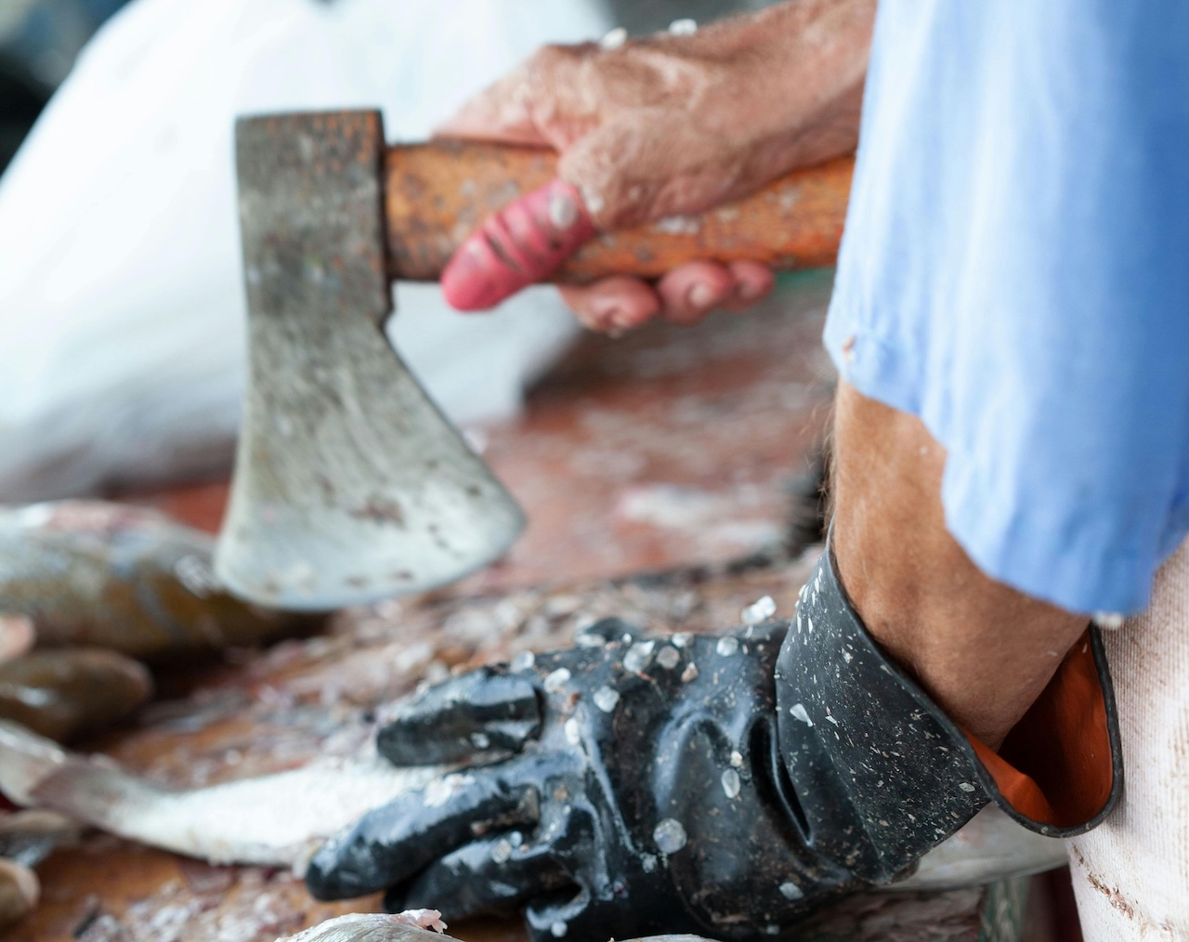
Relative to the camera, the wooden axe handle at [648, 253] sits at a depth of 22 inches.
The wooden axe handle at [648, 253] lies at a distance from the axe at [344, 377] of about 5 inches.
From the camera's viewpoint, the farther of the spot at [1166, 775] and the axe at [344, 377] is the axe at [344, 377].
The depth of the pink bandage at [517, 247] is 21 inches.
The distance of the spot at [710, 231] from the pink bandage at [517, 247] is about 3 inches.
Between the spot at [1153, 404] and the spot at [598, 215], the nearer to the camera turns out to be the spot at [1153, 404].
